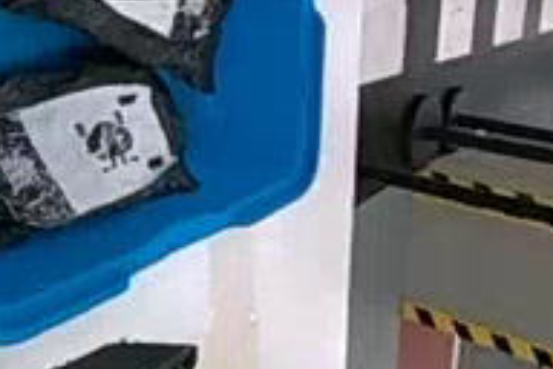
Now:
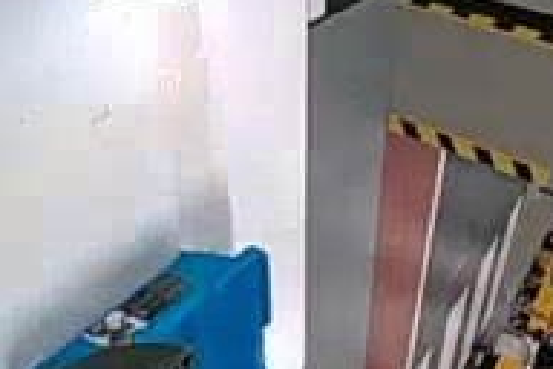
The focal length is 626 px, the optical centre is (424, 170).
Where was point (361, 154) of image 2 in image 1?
[375, 346]
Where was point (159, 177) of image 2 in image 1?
out of view
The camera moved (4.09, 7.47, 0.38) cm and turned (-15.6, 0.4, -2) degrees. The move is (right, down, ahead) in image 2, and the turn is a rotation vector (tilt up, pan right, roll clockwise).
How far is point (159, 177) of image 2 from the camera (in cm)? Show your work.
Match in image 1: out of view, so can't triangulate
Estimated depth ≈ 53.6 cm
